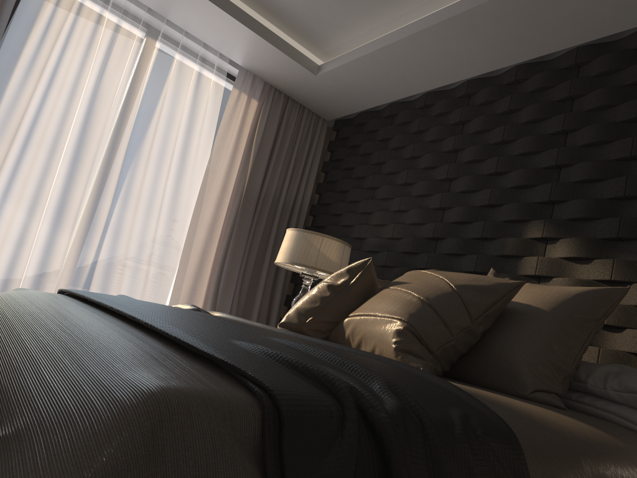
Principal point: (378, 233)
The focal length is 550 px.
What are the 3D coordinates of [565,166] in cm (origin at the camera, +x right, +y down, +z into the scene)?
(97, -35, 285)

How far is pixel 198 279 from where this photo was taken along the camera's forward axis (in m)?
4.06

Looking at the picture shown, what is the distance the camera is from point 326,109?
4.71 m

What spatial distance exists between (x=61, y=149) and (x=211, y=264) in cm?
127

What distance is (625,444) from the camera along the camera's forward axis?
4.81 feet

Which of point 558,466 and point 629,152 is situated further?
point 629,152

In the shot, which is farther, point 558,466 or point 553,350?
point 553,350

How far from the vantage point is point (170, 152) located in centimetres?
392

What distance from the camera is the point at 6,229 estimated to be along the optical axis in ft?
10.6

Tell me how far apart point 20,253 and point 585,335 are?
316 cm

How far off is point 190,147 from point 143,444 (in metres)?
3.69

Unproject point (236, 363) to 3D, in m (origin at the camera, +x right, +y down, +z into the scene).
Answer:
(-0.22, 0.20, 0.84)

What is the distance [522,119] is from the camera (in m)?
3.17

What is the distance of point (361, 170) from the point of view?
168 inches

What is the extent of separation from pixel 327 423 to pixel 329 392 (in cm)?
7

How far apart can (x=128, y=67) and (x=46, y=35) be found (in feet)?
1.74

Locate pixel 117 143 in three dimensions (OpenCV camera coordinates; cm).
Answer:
(-174, -60, 365)

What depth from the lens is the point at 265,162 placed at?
14.6ft

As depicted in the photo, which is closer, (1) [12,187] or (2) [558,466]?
(2) [558,466]

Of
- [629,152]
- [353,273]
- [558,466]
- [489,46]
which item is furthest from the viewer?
[489,46]

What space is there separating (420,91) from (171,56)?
5.89 ft

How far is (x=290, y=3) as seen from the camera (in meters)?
3.61

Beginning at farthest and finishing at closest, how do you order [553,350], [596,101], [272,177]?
1. [272,177]
2. [596,101]
3. [553,350]
